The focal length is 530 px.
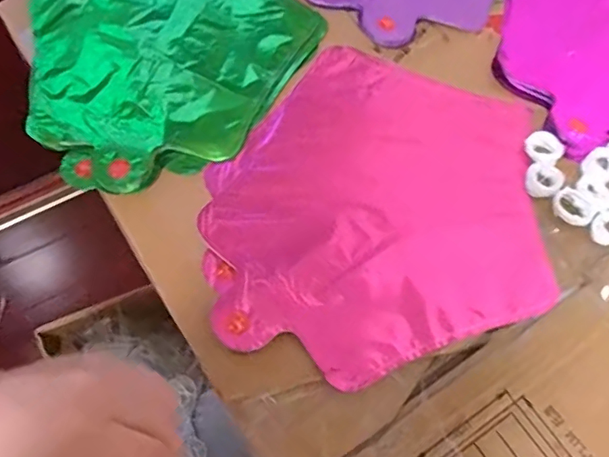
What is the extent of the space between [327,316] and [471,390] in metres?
0.101

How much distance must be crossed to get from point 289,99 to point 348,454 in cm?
27.0

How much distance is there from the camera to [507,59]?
449 millimetres

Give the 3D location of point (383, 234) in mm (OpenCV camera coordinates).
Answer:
(56, 5, 372)

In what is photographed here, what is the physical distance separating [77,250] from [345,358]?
110.7 centimetres

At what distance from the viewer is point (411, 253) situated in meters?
0.363

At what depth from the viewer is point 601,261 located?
0.363 meters

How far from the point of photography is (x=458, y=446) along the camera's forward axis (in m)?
0.312

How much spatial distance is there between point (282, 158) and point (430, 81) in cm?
14.3

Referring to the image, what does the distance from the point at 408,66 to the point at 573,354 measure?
259mm

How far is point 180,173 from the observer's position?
0.392 meters

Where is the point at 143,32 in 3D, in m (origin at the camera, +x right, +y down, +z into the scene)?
(-0.136, -0.165, 0.454)

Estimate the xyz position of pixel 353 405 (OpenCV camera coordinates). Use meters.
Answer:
(0.031, 0.111, 0.323)

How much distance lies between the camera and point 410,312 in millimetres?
343

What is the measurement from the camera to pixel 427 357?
339mm

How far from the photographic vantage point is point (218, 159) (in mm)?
399

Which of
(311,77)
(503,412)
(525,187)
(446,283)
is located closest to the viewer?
(503,412)

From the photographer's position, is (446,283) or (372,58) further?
(372,58)

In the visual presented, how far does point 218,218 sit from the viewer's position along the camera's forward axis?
37.4 cm

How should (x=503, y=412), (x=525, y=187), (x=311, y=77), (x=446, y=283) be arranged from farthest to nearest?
1. (x=311, y=77)
2. (x=525, y=187)
3. (x=446, y=283)
4. (x=503, y=412)

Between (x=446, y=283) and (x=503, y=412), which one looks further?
(x=446, y=283)

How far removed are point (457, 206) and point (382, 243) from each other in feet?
0.207
